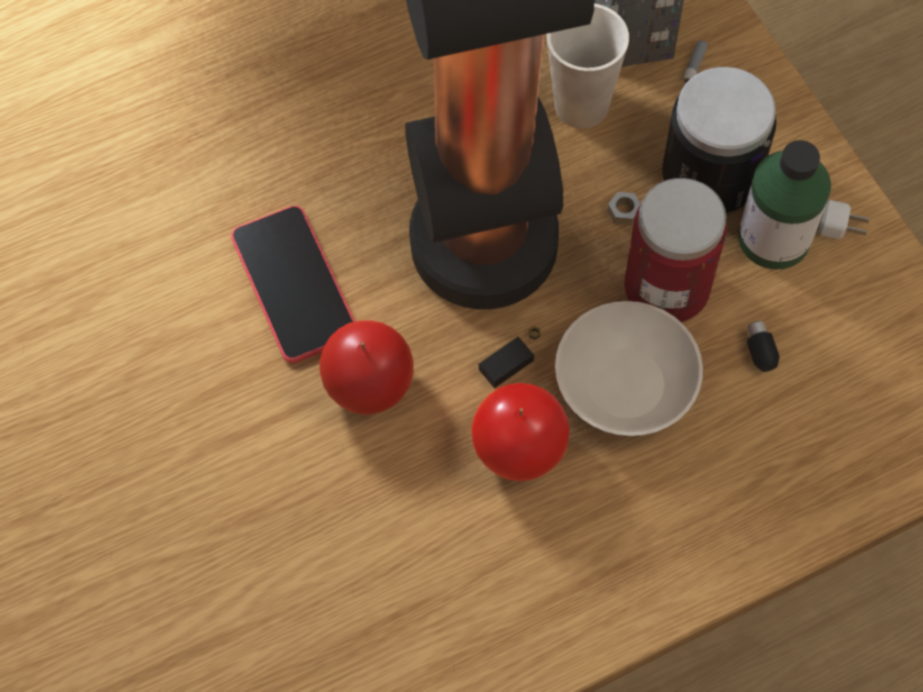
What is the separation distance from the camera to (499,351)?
134.0cm

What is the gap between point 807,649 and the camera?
2.099m

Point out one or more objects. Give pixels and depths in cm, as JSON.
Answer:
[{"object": "nut", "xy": [623, 200], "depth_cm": 140.6}, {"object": "phone", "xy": [292, 282], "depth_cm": 137.7}]

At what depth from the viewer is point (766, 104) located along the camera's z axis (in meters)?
1.323

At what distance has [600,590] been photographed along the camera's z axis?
49.81 inches

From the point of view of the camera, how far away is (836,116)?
2.445 meters

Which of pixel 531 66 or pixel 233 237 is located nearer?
pixel 531 66

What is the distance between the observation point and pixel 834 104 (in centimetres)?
245.4

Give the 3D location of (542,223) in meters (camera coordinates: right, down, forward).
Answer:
(0.069, -0.105, 1.366)

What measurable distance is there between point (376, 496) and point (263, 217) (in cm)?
27.8

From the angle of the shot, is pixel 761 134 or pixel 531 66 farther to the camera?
pixel 761 134

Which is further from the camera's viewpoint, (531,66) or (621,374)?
(621,374)

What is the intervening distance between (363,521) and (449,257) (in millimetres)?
236

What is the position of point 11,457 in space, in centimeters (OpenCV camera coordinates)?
(-37.3, 9.2, 132.2)

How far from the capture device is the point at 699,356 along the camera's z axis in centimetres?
130.9

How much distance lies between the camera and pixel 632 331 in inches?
52.95

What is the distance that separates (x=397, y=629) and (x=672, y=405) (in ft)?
0.953

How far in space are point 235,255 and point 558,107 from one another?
31.8cm
